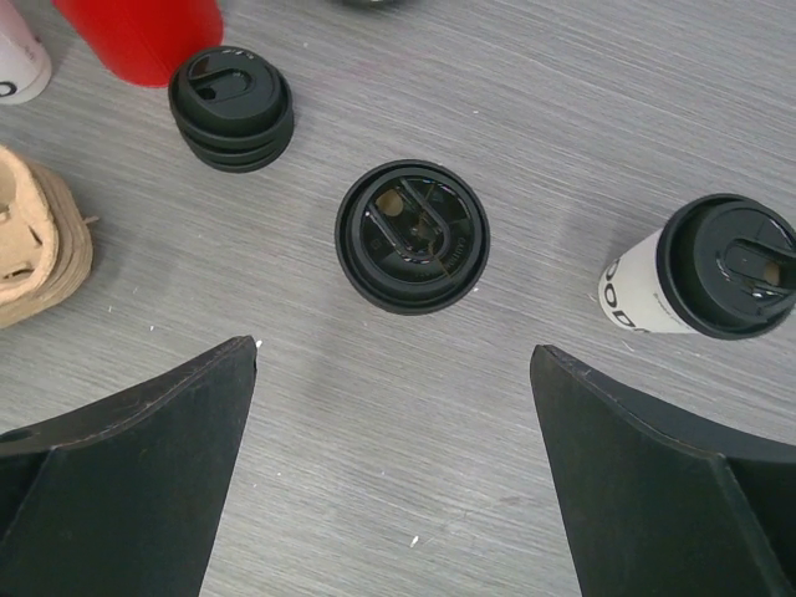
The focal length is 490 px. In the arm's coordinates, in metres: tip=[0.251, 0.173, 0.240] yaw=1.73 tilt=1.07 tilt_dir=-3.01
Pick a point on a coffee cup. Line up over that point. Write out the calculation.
Coffee cup: at (714, 274)
Where the gripper would land: (380, 380)
Offset right in the picture ≈ 0.187 m
Offset up in the picture ≈ 0.057 m
Picture right, in the arm's axes = (cos(yaw), sin(yaw)) = (cos(1.73), sin(1.73)) = (-0.159, 0.987)
Picture up, in the arm's axes = (-sin(yaw), cos(yaw)) = (-0.987, -0.159)
Move = offset right * picture right + offset up * picture up = 0.187 * (-0.159, 0.987) + 0.057 * (-0.987, -0.159) = (-0.086, 0.176) m
New position = tip + move = (0.251, 0.173) + (-0.086, 0.176) = (0.165, 0.349) m
Distance to move = sqrt((-0.086)^2 + 0.176^2) = 0.196 m
Lined up to begin with (within 0.02 m)? 0.196 >= 0.02, so no
